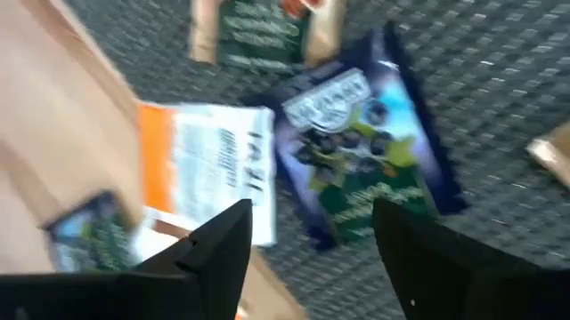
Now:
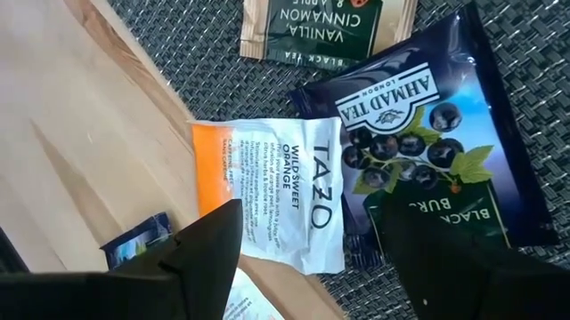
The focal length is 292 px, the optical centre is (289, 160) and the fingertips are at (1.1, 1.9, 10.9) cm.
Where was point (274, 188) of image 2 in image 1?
[212, 168]
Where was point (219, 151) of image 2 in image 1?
[165, 132]
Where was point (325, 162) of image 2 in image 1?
[259, 147]
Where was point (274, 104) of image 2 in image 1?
[221, 98]
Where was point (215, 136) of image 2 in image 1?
[162, 118]
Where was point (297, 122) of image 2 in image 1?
[235, 110]
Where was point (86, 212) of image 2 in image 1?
[27, 193]
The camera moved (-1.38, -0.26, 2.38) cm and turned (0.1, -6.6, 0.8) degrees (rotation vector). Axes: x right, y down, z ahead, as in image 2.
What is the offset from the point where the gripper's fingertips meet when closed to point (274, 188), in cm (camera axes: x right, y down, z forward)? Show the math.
Same point in image 1: (212, 168)
Lens distortion: small
Without the rotation = (212, 168) rotated by (-0.1, 6.6, -0.8) degrees = (247, 169)
Parallax in x = 247 − 274 = -27 px
Pixels from centre = 247 − 289 = -42 px
Depth = (focal length × move right − pixels from centre × move ahead) ÷ parallax = (292 × (-1.38) − (-42) × 2.38) ÷ (-27) = (-402.96 − (-99.96)) ÷ (-27) = -303 ÷ (-27) = 11.2 cm
Right of the camera = (x − centre x) × depth ÷ focal length = (274 − 289) × 11.2 ÷ 292 = -0.6 cm
Down from the camera = (y − centre y) × depth ÷ focal length = (188 − 160) × 11.2 ÷ 292 = 1.1 cm
From the fingertips = (right, down, depth) − fingertips = (-0.6, 1.1, 11.2) − (1.1, 1.9, 10.9) = (-1.7, -0.8, 0.3) cm
Would closing now pinch that exact spot? maybe
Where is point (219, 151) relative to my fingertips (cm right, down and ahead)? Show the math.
Same point in image 1: (165, 132)
Lens distortion: too large to triangulate
Depth ≈ 13.4 cm
Right of the camera = (x − centre x) × depth ÷ focal length = (219 − 289) × 13.4 ÷ 292 = -3.2 cm
Down from the camera = (y − centre y) × depth ÷ focal length = (151 − 160) × 13.4 ÷ 292 = -0.4 cm
From the fingertips = (right, down, depth) − fingertips = (-3.2, -0.4, 13.4) − (1.1, 1.9, 10.9) = (-4.3, -2.3, 2.5) cm
Would closing now pinch that exact spot? no
